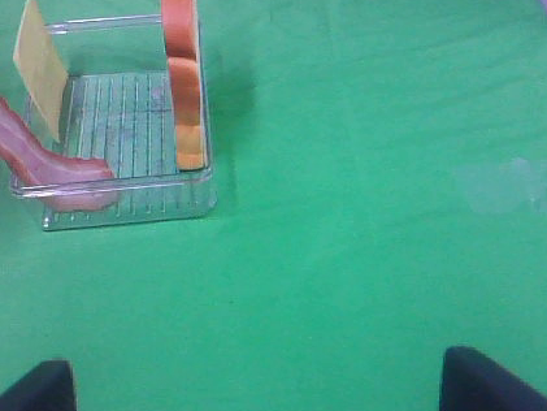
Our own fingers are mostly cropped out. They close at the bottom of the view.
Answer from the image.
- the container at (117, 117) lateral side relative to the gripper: left
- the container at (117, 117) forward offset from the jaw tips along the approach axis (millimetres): 429
